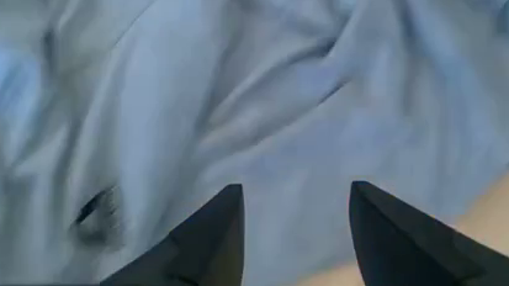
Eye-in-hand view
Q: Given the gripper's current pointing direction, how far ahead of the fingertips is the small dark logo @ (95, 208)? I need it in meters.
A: 0.098 meters.
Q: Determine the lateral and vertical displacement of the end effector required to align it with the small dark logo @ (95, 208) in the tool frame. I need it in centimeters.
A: 10.1 centimeters to the left; 5.7 centimeters down.
